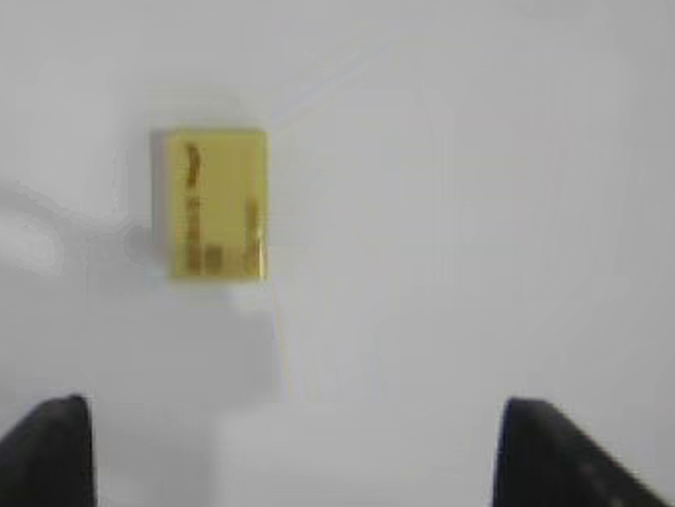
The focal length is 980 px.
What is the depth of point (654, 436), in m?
0.228
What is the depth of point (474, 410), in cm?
22.6
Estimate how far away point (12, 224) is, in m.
0.215
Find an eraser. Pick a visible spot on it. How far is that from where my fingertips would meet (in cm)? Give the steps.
Where the fingertips would meet: at (294, 497), depth ≈ 12.0 cm
Eraser: at (214, 202), depth ≈ 20.6 cm
Ahead = object depth - fingertip depth = 20.6 - 12.0 = 8.6 cm
Right of the fingertips ≈ -1.5 cm
Down from the fingertips ≈ -3.6 cm
Total distance = √(ahead² + right² + down²) = √(8.6² + (-1.5)² + (-3.6)²) = 9.4 cm
